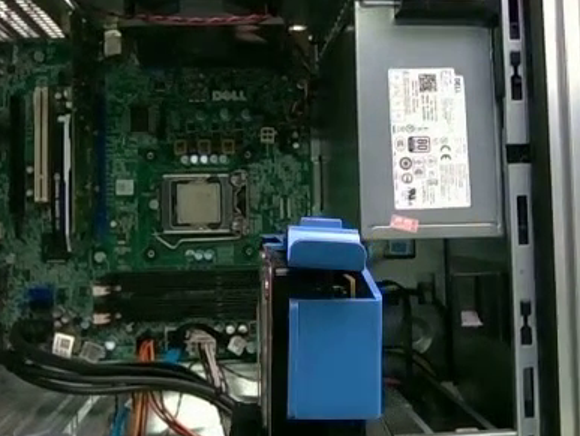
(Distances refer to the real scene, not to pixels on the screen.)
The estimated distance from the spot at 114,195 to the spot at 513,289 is 0.289 meters.
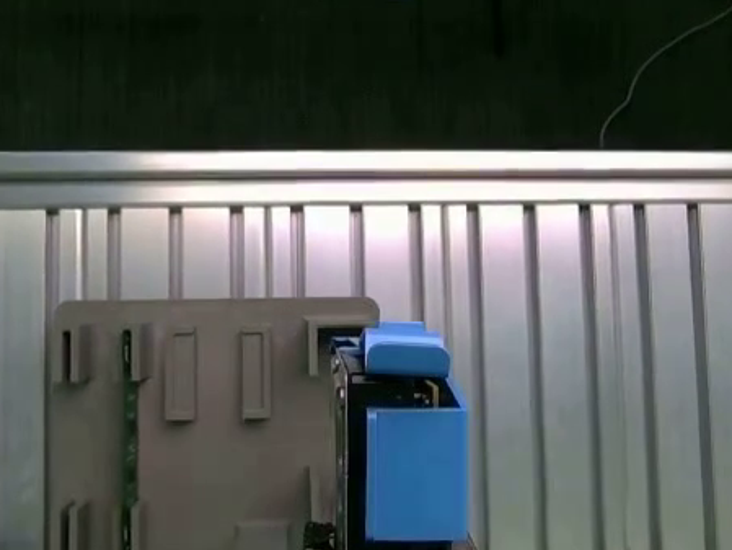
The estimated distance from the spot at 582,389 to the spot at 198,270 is 0.270 meters.
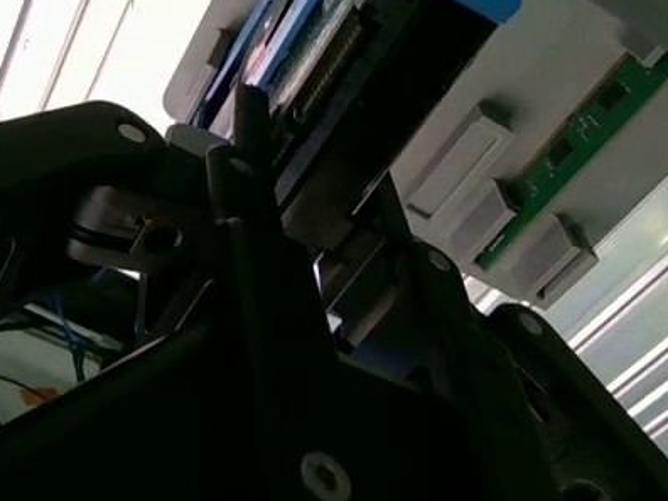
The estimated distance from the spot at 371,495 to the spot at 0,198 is 0.057 meters.
